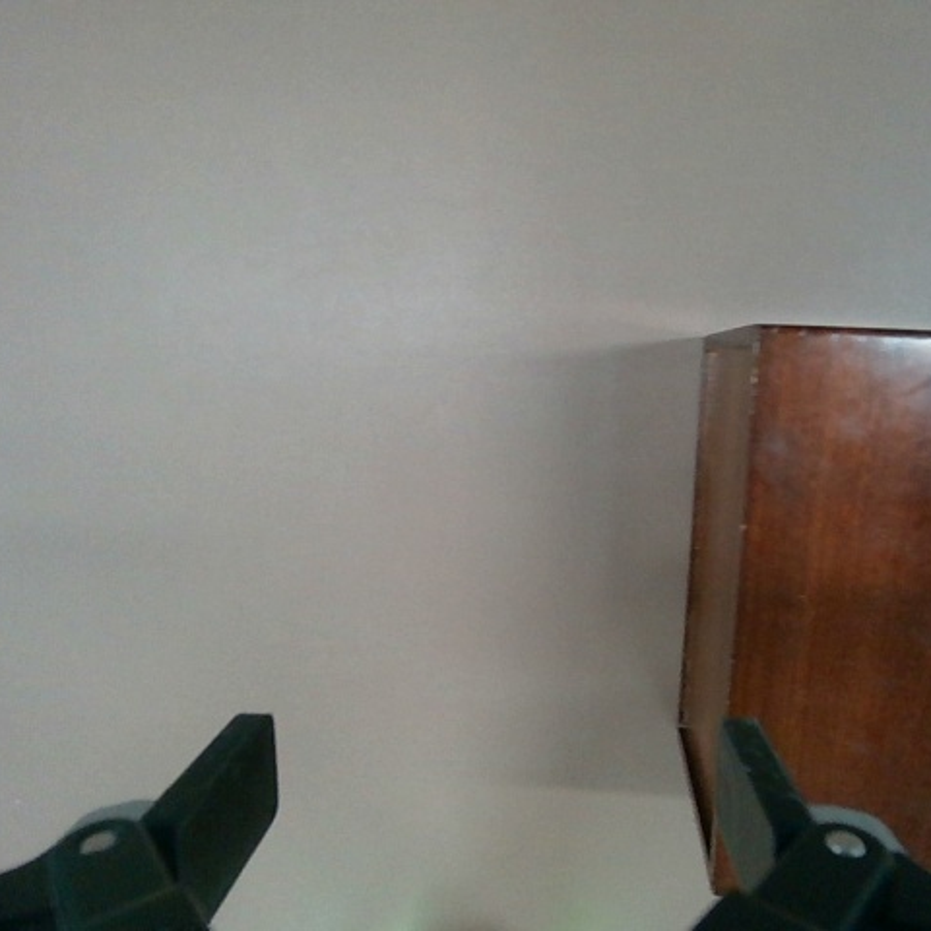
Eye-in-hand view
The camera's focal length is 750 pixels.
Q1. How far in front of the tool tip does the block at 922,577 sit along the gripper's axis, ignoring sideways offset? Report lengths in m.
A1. 0.259 m

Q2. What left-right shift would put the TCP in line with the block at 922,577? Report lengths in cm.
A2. 22.4 cm right

